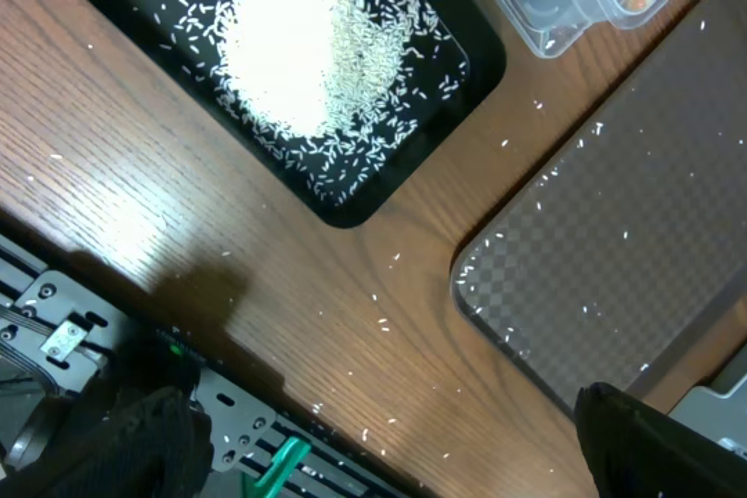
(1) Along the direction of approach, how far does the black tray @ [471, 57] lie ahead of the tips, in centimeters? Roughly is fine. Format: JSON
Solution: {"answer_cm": 32}
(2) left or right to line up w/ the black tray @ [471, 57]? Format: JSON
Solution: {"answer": "right"}
